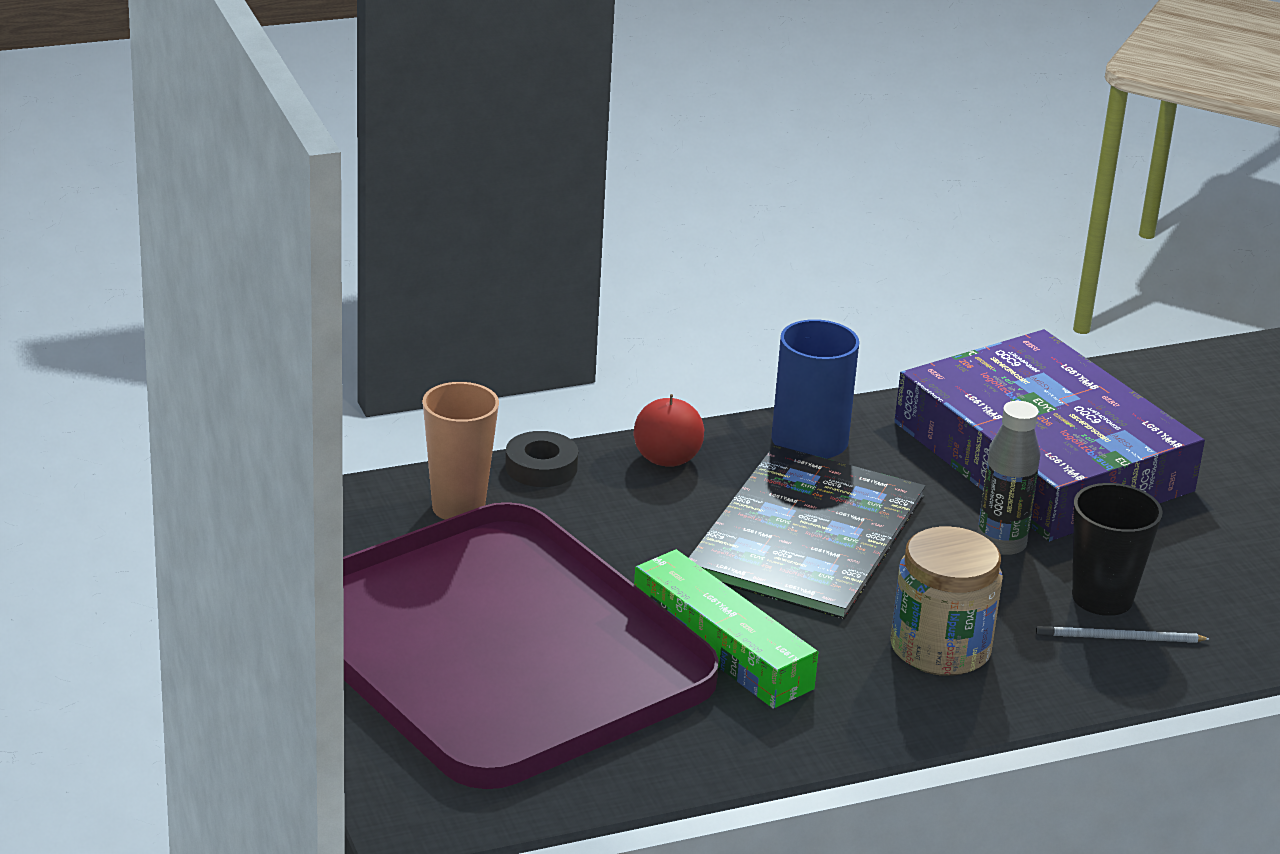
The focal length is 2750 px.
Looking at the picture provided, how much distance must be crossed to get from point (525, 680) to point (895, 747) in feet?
0.998

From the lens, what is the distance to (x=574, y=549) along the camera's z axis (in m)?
2.389

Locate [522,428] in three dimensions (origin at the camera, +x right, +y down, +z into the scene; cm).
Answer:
(-17.5, 0.2, 411.0)

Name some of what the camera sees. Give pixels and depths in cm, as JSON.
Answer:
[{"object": "box", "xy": [732, 629], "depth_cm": 225.3}, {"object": "tray", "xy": [511, 645], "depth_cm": 228.0}]

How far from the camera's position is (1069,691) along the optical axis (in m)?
2.271

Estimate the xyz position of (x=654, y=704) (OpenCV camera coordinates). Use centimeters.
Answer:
(1.2, 22.1, 219.4)

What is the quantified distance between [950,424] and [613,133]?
99.36 inches

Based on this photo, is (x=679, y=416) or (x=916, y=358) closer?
(x=679, y=416)

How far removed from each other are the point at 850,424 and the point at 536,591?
15.40 inches

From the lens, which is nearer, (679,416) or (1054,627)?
(1054,627)

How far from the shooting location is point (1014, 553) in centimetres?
244.0

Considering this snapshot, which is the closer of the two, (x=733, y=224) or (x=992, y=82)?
(x=733, y=224)

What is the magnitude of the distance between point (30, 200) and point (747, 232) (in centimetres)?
121.3

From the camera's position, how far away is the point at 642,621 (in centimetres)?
231.8

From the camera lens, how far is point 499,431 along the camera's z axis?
13.450 ft

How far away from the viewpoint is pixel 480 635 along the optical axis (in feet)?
7.511

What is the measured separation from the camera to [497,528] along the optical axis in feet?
7.958

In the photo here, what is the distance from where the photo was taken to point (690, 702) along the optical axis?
7.291ft
